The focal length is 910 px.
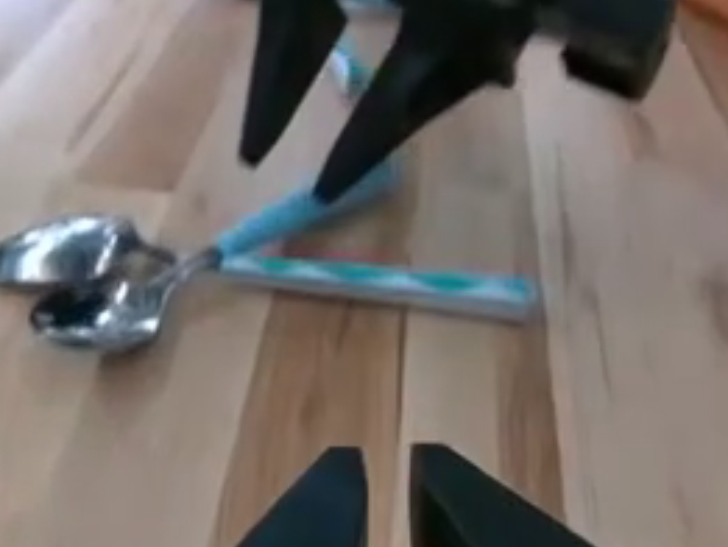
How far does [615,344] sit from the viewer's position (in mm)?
287

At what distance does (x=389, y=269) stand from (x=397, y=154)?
0.285 ft

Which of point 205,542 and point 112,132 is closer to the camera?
point 205,542

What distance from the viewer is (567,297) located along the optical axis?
0.998 feet

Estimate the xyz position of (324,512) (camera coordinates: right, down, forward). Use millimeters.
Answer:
(-4, 22, 82)

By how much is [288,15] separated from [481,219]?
100 millimetres

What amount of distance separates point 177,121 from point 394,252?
0.382ft

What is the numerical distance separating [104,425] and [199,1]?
290 millimetres

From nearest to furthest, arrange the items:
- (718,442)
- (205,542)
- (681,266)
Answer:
(205,542)
(718,442)
(681,266)

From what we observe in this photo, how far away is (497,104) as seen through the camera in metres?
0.408

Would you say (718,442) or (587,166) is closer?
(718,442)

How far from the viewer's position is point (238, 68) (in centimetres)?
41.3

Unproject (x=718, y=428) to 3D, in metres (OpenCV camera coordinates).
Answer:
(0.102, 0.045, 0.263)

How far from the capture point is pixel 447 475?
9.4cm

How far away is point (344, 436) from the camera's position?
0.244m

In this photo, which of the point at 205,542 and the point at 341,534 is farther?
the point at 205,542

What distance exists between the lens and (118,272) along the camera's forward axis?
281 millimetres

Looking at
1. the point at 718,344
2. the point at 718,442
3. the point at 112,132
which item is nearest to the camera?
the point at 718,442

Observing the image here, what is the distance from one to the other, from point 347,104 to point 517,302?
0.146 meters

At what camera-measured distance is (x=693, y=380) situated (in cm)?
27.8

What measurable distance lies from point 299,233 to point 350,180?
1.13 inches

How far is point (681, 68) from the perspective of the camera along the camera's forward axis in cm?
45.8

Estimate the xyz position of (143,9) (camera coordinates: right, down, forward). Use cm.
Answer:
(-11.0, -13.1, 45.3)
